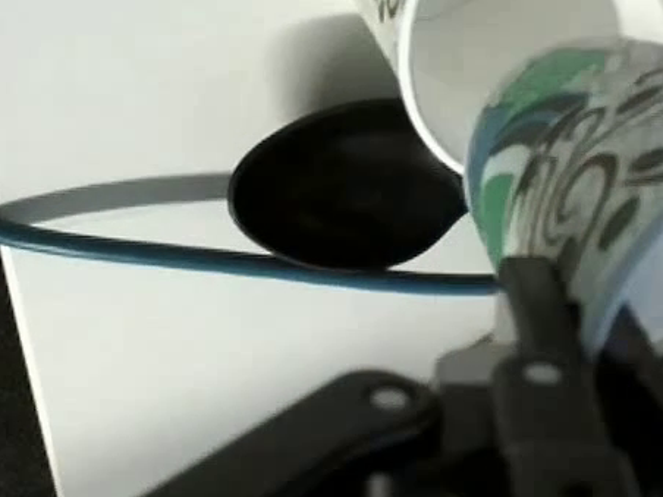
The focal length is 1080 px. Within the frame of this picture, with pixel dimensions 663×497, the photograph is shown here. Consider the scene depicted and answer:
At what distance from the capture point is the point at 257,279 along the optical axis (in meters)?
0.416

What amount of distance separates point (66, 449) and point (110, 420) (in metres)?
0.021

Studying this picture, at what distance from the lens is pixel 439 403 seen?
0.414 feet

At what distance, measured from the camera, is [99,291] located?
1.313 ft

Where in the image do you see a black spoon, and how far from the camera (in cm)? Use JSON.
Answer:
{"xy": [348, 189], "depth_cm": 37.6}

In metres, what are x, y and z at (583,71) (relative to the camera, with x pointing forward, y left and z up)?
(0.210, -0.050, 0.035)

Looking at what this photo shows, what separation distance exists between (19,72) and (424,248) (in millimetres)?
153

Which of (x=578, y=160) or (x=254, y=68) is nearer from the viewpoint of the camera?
(x=578, y=160)

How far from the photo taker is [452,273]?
400 mm

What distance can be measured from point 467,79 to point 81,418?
0.214 metres

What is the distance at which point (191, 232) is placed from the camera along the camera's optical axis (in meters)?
0.398

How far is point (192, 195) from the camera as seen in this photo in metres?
0.391

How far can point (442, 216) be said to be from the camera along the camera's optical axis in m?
0.392

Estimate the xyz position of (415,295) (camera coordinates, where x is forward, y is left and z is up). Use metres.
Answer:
(0.439, -0.034, -0.019)

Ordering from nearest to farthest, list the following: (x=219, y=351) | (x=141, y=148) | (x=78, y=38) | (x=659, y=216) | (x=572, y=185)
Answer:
(x=659, y=216)
(x=572, y=185)
(x=78, y=38)
(x=141, y=148)
(x=219, y=351)

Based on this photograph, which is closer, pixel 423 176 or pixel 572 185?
pixel 572 185

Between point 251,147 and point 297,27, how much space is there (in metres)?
0.047

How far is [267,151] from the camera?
0.351 metres

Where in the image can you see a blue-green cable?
(141, 252)
